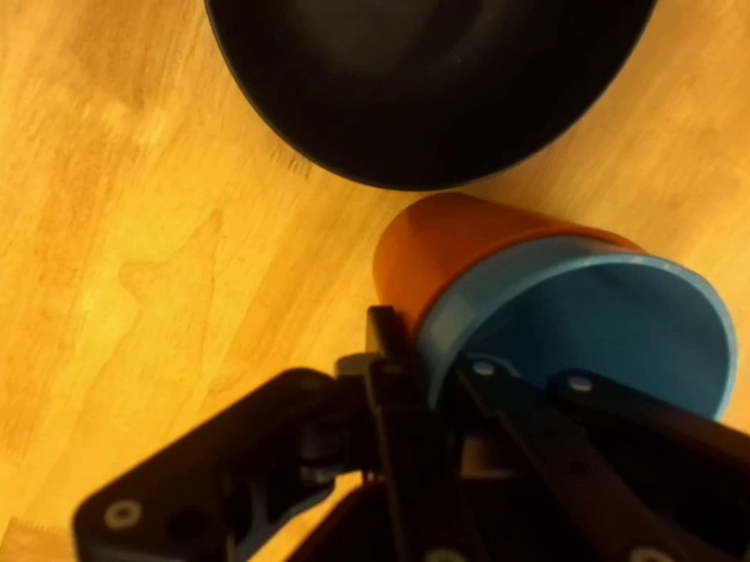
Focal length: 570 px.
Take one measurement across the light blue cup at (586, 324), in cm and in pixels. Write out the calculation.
Real size ≈ 7.3 cm
Edge pixels: (426, 316), (733, 332)
Size in pixels = √((733 - 426)² + (332 - 316)²) = 307 px
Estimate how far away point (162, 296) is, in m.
0.31
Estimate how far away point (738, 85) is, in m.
0.30
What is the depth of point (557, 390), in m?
0.12
